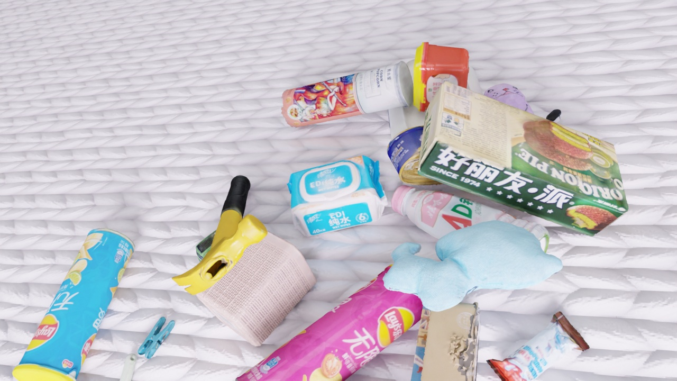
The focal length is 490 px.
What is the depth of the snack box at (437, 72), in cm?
74.0
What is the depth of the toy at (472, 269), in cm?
50.1
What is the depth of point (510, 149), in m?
0.559
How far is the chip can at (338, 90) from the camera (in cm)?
80.6
